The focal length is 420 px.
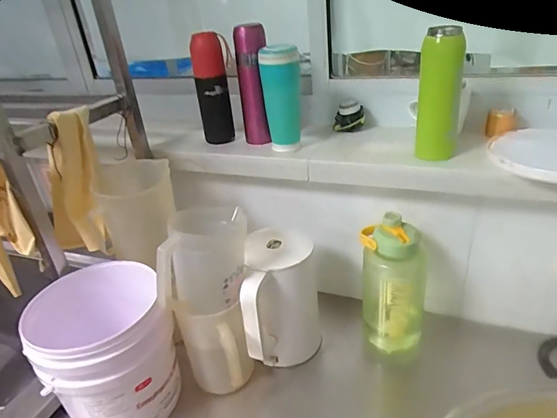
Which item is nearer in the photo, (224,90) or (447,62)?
(447,62)

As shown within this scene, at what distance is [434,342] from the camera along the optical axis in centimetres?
82.4

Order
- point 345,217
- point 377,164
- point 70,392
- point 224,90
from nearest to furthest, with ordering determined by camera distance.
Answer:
point 70,392, point 377,164, point 224,90, point 345,217

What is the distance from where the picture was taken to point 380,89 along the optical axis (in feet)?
2.965

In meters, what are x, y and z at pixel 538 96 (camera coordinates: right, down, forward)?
(0.485, -0.209, 0.777)

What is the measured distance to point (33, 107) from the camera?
2.703 feet

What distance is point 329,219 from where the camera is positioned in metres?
1.003

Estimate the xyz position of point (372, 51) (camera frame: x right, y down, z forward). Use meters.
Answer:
(0.206, -0.346, 0.912)

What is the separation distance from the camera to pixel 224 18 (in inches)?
48.78

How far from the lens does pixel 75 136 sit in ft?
2.453

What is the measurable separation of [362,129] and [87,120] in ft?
1.823

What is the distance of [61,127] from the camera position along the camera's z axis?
2.412 feet

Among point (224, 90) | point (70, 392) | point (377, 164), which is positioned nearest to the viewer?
point (70, 392)

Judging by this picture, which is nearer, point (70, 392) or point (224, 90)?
point (70, 392)

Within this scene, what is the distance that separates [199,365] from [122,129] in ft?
1.656

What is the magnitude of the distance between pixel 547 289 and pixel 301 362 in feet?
1.571

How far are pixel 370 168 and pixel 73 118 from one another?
0.543m

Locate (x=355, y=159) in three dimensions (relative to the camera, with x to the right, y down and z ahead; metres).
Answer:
(0.146, -0.094, 0.786)

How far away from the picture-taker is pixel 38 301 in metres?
0.692

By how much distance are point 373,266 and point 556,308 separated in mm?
364

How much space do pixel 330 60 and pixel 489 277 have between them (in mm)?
557

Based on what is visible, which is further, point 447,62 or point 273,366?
point 273,366

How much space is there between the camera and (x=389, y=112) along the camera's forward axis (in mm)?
916
